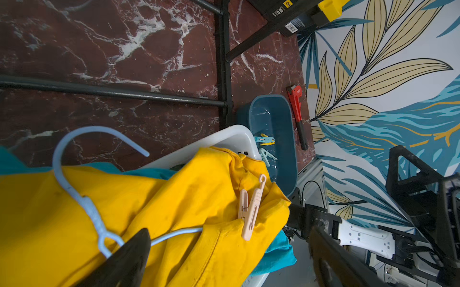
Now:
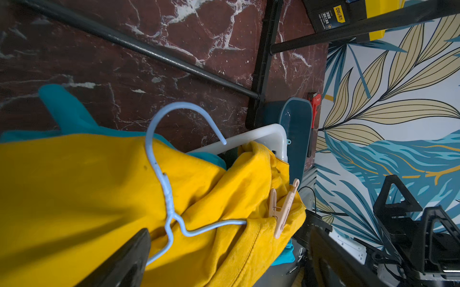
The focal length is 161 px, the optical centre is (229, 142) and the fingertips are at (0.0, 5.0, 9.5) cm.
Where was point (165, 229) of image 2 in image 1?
[99, 249]
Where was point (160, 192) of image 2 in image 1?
[83, 214]
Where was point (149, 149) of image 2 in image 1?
[58, 176]
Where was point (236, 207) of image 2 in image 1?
[184, 215]
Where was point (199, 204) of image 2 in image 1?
[137, 219]
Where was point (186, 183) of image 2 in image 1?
[113, 201]
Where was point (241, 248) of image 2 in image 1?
[196, 256]
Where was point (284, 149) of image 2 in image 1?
[253, 147]
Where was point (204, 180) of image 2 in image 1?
[135, 194]
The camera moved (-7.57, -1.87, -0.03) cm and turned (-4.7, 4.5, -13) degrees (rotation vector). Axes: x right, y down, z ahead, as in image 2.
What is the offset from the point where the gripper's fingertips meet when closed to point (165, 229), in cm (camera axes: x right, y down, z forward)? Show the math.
Match in image 1: (99, 249)
Lens distortion: small
With the camera's turn undone = (99, 249) rotated by (4.7, -4.5, 13) degrees = (63, 204)
Parallax in x = 63 - 165 = -102 px
Pixels from centre = 63 - 229 = -166 px
Depth = (focal length * move right - pixels from centre * move ahead) / parallax = (161 * (-7.57) - (-166) * (-0.03)) / (-102) = (-1218.77 - 4.98) / (-102) = -1223.75 / (-102) = 12.0 cm
Right of the camera: about -4.8 cm
Down from the camera: about 6.0 cm
From the fingertips = (right, down, depth) - fingertips = (-4.8, 6.0, 12.0) - (0.0, 5.0, 9.5) = (-4.8, 1.0, 2.5) cm
Would the fingertips close on that exact spot? no
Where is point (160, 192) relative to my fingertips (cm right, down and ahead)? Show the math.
Match in image 1: (83, 214)
Lens distortion: small
With the camera's turn undone = (83, 214) rotated by (4.7, -4.5, 13) degrees = (50, 166)
Parallax in x = 50 - 160 = -110 px
Pixels from centre = 50 - 229 = -179 px
Depth = (focal length * move right - pixels from centre * move ahead) / parallax = (161 * (-7.57) - (-179) * (-0.03)) / (-110) = (-1218.77 - 5.37) / (-110) = -1224.14 / (-110) = 11.1 cm
Right of the camera: about -4.8 cm
Down from the camera: about 3.2 cm
From the fingertips = (right, down, depth) - fingertips = (-4.8, 3.2, 11.1) - (0.0, 5.0, 9.5) = (-4.8, -1.8, 1.6) cm
Would the fingertips close on that exact spot? no
